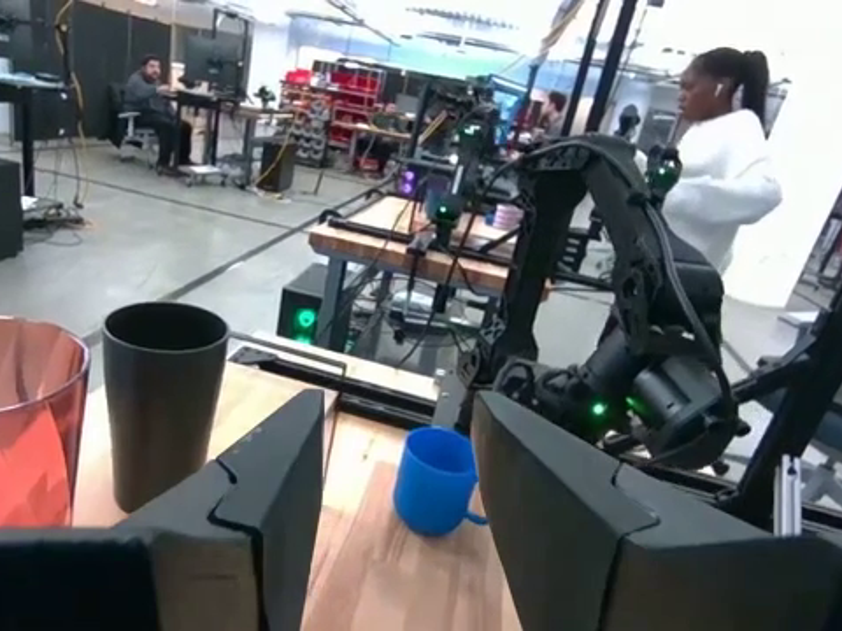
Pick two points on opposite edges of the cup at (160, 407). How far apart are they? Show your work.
Actual span: about 6.4 cm
Opposite edges: (109, 407), (214, 407)
Span in pixels = 214 - 109 = 105 px
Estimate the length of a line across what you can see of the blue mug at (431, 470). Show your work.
Actual span: about 11.5 cm
Opposite edges: (423, 428), (444, 533)
Span in pixels = sqrt((444 - 423)^2 + (533 - 428)^2) = 107 px
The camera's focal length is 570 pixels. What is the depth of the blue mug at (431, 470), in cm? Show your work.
Depth = focal length * actual span / span in pixels = 570 * 11.5 / 107 = 61.3 cm
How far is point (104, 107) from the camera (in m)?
5.192
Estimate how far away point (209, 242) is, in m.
4.236
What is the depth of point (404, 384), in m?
0.928
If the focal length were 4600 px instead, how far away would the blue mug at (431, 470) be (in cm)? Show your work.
Depth = focal length * actual span / span in pixels = 4600 * 11.5 / 107 = 494.4 cm
